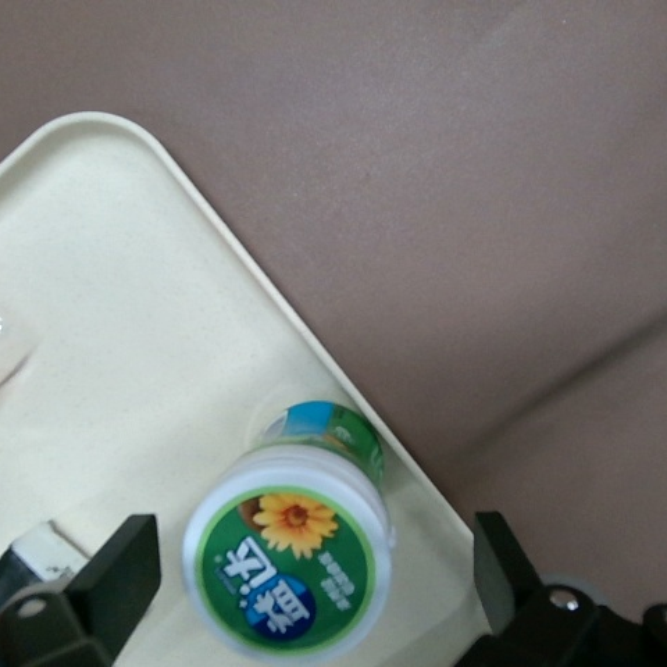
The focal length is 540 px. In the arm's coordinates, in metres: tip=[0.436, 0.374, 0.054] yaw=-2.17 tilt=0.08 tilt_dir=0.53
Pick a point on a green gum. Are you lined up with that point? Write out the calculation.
Green gum: at (291, 549)
Spot straight below the gripper: (321, 518)
Offset right in the picture ≈ -0.005 m
Offset up in the picture ≈ 0.002 m
Picture right, in the arm's axes = (cos(yaw), sin(yaw)) = (cos(-2.17), sin(-2.17)) = (-0.564, -0.826)
Picture up, in the arm's axes = (-sin(yaw), cos(yaw)) = (0.826, -0.564)
Move = offset right * picture right + offset up * picture up = -0.005 * (-0.564, -0.826) + 0.002 * (0.826, -0.564) = (0.004, 0.003) m
New position = tip + move = (0.436, 0.374) + (0.004, 0.003) = (0.440, 0.377) m
Distance to move = sqrt(0.004^2 + 0.003^2) = 0.005 m
Lined up (within 0.02 m)? 0.005 < 0.02, so yes
